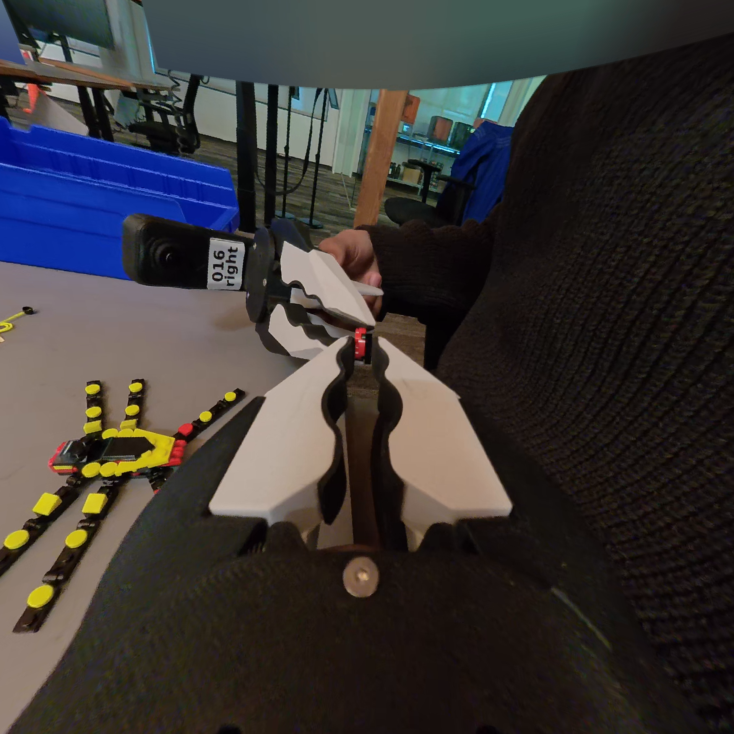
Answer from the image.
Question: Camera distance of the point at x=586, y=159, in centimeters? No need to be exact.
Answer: I'd say 16 centimeters.

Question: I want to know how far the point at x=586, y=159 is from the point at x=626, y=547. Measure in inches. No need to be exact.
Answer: ~7 inches

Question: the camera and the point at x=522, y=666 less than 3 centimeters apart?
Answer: no

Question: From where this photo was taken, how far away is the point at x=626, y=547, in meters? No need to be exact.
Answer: About 0.12 meters.

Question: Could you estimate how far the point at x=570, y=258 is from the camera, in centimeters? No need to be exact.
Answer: It's 17 centimeters away.

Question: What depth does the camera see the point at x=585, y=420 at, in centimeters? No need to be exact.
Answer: 14 centimeters, roughly.

